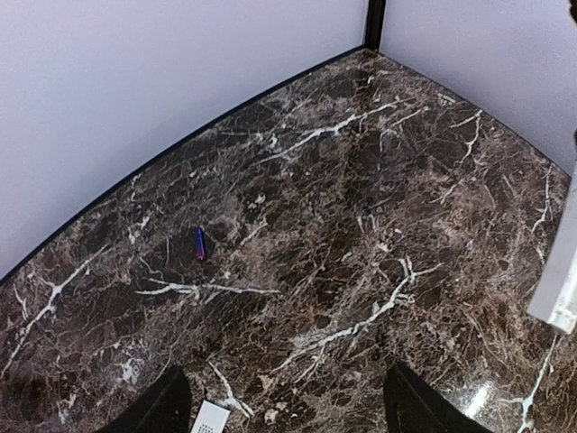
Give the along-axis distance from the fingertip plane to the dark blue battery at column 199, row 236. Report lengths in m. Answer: around 0.257 meters
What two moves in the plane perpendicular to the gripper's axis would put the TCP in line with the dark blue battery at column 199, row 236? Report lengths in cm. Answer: 10.1 centimeters to the left, then 8.0 centimeters down
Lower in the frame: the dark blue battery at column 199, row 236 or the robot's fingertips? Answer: the robot's fingertips
